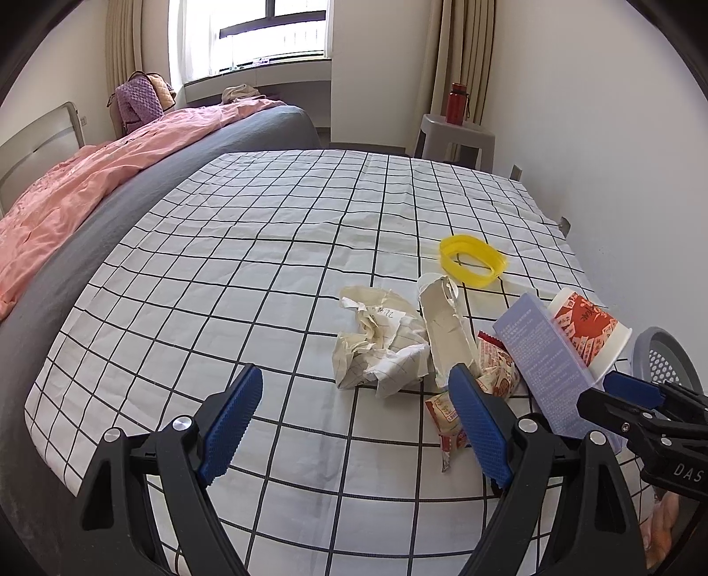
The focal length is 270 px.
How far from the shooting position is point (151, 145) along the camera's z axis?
1.460 ft

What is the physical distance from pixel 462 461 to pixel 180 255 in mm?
351

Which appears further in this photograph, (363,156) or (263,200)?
(363,156)

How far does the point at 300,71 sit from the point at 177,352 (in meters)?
2.31

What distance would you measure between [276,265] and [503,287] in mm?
240

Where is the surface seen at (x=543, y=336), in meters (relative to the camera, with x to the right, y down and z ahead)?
(0.139, 0.025, 0.165)

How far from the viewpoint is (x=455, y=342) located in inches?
6.60

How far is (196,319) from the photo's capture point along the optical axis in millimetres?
217

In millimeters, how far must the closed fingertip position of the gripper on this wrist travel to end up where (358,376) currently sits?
49

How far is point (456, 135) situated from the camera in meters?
0.84

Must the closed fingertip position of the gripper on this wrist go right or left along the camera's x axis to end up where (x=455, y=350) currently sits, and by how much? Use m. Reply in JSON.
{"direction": "right", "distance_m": 0.064}

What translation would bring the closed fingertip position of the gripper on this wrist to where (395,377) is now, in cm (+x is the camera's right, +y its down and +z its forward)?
(2.3, 0.7, 1.8)

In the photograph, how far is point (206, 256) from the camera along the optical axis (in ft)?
0.91

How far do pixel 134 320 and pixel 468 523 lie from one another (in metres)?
0.33

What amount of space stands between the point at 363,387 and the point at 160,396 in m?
0.16

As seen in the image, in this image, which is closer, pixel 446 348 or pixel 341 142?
pixel 446 348

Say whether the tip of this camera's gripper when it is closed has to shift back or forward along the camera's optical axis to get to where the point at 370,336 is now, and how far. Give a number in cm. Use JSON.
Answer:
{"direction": "forward", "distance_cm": 5.0}

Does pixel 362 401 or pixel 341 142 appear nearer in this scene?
pixel 362 401

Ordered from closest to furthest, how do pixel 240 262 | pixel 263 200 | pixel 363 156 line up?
pixel 240 262, pixel 263 200, pixel 363 156

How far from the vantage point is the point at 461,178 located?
1.528 ft

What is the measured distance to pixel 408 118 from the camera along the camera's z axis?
5.217 ft

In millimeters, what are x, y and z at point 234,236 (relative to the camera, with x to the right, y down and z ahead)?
(-147, -81, 303)

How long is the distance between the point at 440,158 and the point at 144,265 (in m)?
1.01

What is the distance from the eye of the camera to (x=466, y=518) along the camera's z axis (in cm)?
12.0

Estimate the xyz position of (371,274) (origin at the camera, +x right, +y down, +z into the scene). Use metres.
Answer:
(0.016, -0.027, 0.264)

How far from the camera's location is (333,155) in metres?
0.51

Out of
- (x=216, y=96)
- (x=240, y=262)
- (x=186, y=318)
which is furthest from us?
(x=216, y=96)
